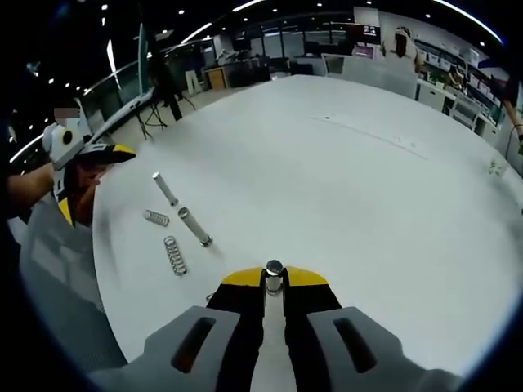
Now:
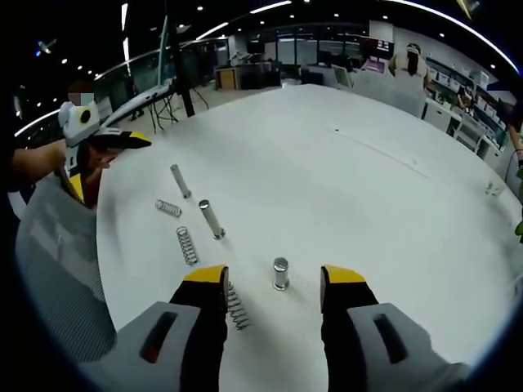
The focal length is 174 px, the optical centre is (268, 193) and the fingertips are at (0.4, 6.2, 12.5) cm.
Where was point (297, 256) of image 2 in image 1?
[290, 256]
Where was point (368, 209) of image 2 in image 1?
[367, 199]
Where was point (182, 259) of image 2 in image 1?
[171, 270]
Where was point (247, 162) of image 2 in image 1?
[234, 161]
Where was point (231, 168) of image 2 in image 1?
[218, 169]
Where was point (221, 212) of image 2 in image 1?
[208, 217]
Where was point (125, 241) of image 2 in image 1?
[119, 254]
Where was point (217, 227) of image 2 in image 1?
[203, 234]
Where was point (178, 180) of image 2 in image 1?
[163, 189]
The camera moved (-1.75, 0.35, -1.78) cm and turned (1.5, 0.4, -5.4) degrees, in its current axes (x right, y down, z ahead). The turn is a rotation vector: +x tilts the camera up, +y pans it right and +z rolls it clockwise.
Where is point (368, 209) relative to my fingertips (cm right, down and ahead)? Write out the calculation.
Match in image 1: (367, 199)
Lens distortion: too large to triangulate
Estimated depth: about 21.8 cm
Right of the camera: about 14.2 cm
Down from the camera: about 2.2 cm
Offset = (right, down, depth) - fingertips = (14.2, 2.2, 21.8) - (0.4, 6.2, 12.5) = (13.8, -4.0, 9.3) cm
Between the fingers? no
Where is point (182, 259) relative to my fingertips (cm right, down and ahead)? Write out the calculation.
Match in image 1: (171, 270)
Lens distortion: too large to triangulate
Estimated depth: about 18.2 cm
Right of the camera: about -10.5 cm
Down from the camera: about 8.0 cm
Offset = (right, down, depth) - fingertips = (-10.5, 8.0, 18.2) - (0.4, 6.2, 12.5) = (-10.9, 1.8, 5.7) cm
Between the fingers? no
